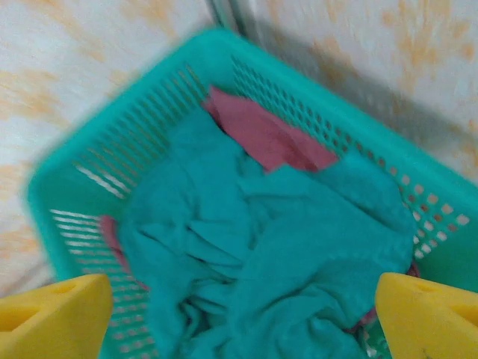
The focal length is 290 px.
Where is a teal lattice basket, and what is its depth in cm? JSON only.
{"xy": [135, 143], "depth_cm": 32.6}
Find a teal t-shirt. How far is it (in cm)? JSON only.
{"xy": [284, 255], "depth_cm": 23.4}
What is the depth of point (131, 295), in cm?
25.8
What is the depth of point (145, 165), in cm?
34.6
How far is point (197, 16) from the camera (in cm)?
30.7
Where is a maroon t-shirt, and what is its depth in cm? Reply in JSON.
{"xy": [261, 134], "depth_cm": 30.0}
